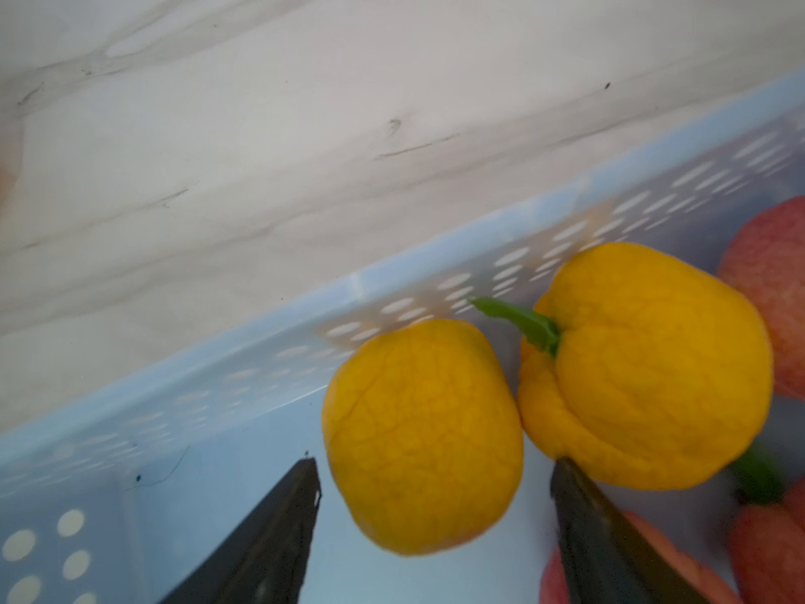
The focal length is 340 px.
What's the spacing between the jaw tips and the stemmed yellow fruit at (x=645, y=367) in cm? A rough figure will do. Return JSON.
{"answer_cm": 6}

